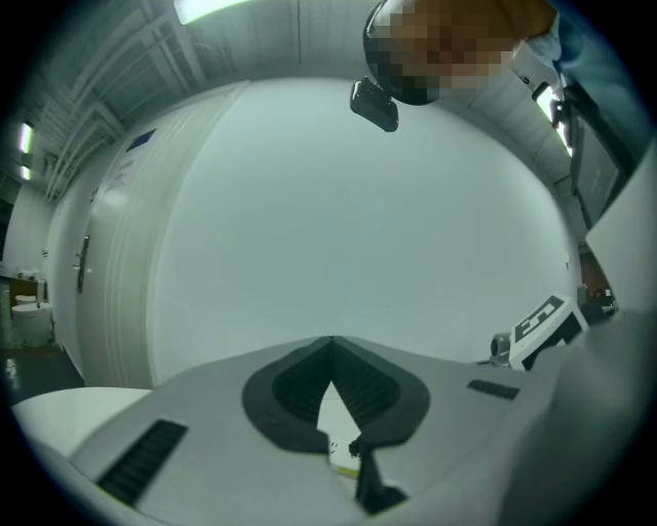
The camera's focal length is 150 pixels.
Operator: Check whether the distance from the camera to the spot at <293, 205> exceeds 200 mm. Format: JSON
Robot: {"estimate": true}
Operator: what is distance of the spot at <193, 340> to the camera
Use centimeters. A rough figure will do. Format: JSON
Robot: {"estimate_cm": 31}
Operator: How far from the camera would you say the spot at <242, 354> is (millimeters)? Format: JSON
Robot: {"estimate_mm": 321}
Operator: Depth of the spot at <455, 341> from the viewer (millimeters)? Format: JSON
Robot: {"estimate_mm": 349}
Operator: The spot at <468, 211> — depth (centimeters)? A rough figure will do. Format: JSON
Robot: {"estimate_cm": 39}
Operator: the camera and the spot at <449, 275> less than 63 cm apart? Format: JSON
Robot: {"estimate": true}
